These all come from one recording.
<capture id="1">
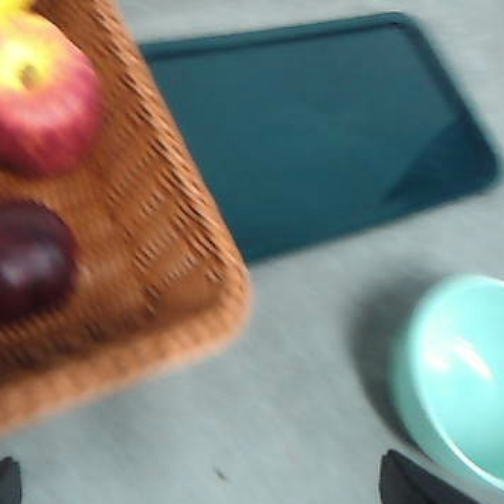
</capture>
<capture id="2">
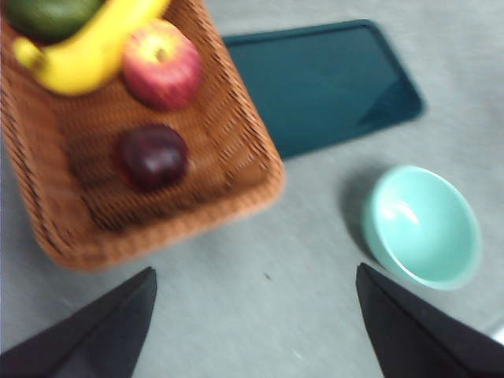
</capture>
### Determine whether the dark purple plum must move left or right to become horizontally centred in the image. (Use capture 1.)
right

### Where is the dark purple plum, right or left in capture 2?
left

